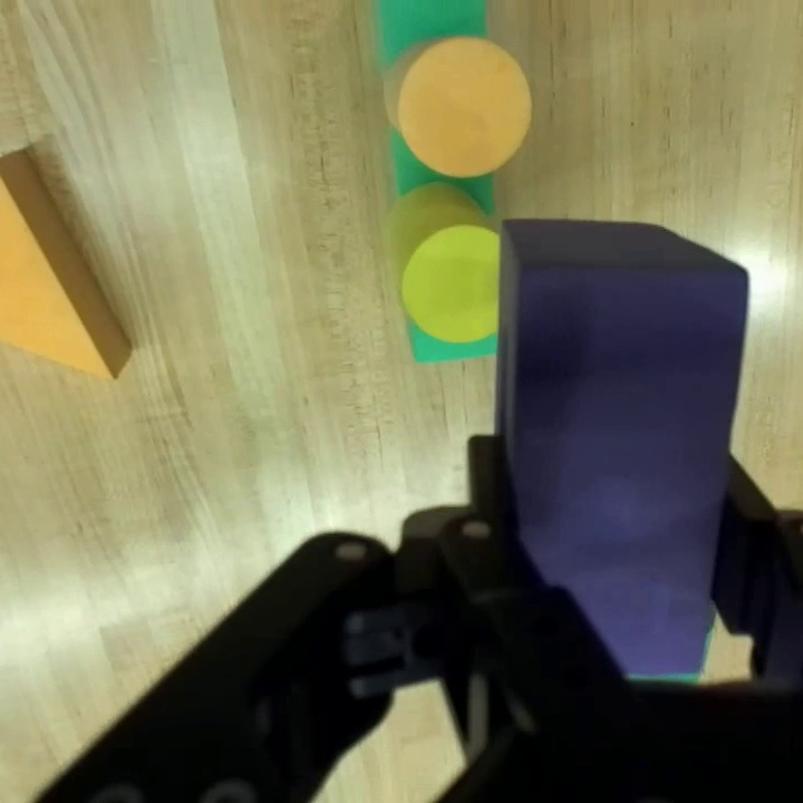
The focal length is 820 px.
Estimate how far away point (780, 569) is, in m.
0.121
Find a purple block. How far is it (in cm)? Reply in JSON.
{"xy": [622, 299], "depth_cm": 13.6}
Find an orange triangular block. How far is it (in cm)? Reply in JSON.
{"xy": [28, 302], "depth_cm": 35.5}
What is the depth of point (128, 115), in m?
0.366
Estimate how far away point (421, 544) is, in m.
0.129
